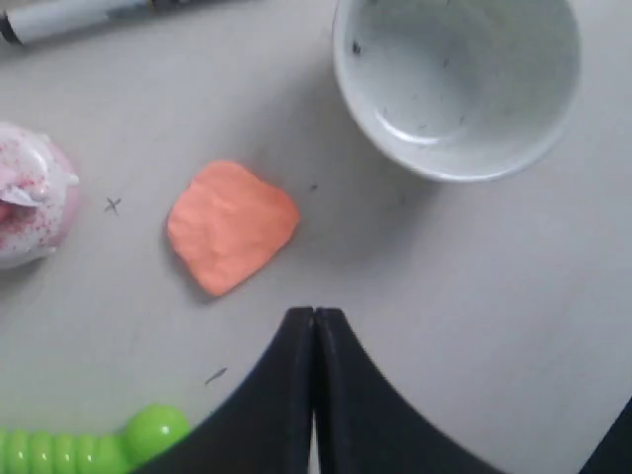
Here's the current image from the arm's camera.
Guess how far the spot at pixel 420,163 is from the lens. Round it. Write numbers in words. Twenty-four centimetres
Based on this photo, what's the distance between the spot at pixel 369,17 and the spot at pixel 420,163? Round it. Write numbers in words. Nine centimetres
How far away does the spot at pixel 179,67 sit from the point where this was shot? Round it. Write numbers in words. Twenty-six centimetres
How far away from the viewer does the spot at pixel 369,17 sit? Round it. Write numbers in words. Twenty-six centimetres
Estimate the distance that separates the spot at pixel 494,231 and the spot at pixel 481,350. Round it. Write numbers in words. Seven centimetres
Which object, the spot at pixel 494,231 or the spot at pixel 75,60, has more distance to the camera? The spot at pixel 494,231
Could you check if the spot at pixel 131,285 is closer to the camera than 10 centimetres? True or false? False
Along the viewing direction, how far away is the spot at pixel 481,350? Round it. Write numbers in words. Twenty-nine centimetres
